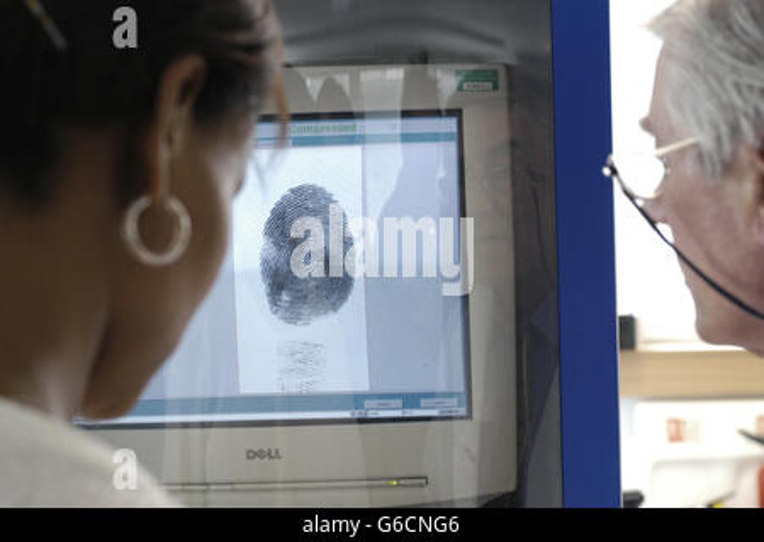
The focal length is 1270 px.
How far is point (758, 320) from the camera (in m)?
1.039
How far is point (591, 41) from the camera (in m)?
1.041
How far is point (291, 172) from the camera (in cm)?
98.5
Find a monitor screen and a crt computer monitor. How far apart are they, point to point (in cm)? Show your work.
Monitor screen: at (331, 284), depth: about 99.5 cm
Crt computer monitor: at (370, 313), depth: about 99.7 cm
Offset across the image: about 3.8 cm
Depth offset = 99.7 - 99.5 = 0.2 cm
Straight-line distance = sqrt(offset across the image^2 + depth offset^2) = sqrt(3.8^2 + 0.2^2) = 3.8 cm
